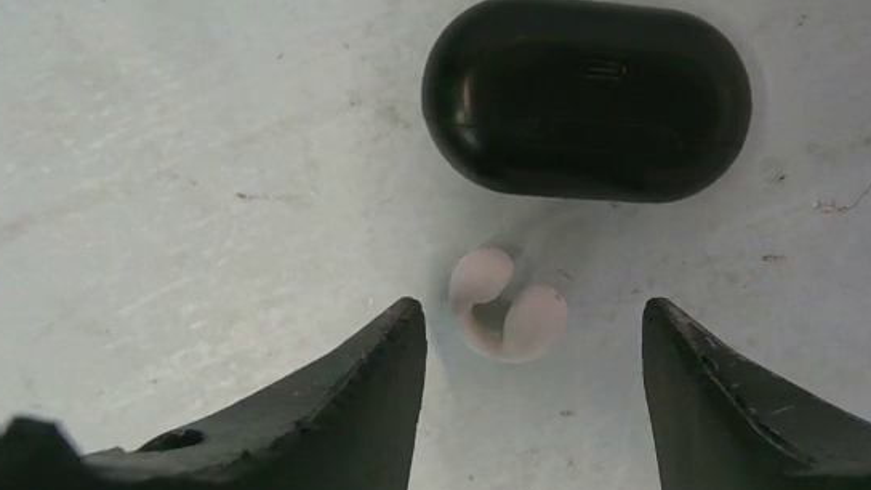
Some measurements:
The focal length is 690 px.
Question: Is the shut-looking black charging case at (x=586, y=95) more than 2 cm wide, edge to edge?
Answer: yes

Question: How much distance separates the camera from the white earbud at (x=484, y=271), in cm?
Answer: roughly 15.9 cm

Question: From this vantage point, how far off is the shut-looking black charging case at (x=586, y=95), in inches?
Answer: roughly 5.2 in

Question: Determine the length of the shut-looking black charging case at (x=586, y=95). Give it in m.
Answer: roughly 0.066 m

